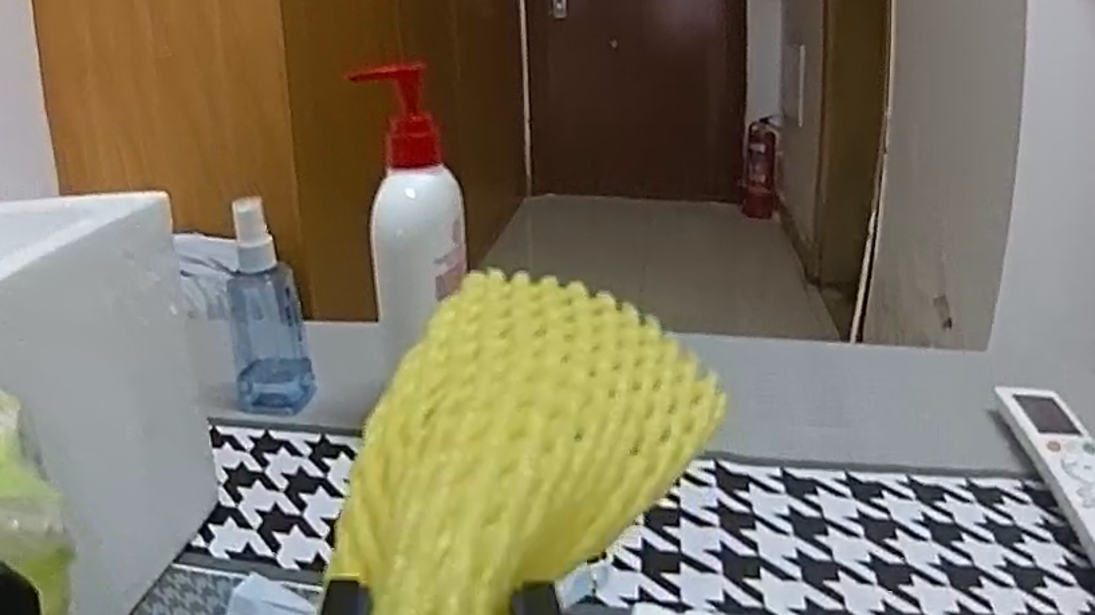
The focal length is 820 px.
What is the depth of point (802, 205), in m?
2.911
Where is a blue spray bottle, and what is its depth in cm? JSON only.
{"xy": [267, 326], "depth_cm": 47.3}
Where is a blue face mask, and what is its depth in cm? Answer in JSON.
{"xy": [278, 607], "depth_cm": 27.4}
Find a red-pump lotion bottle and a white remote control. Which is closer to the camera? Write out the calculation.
Red-pump lotion bottle: at (418, 245), depth ~ 39.6 cm
White remote control: at (1088, 487), depth ~ 32.0 cm
Comparison: 32.0 < 39.6
Answer: white remote control
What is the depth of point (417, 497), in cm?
12.4
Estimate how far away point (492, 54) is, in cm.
305.0
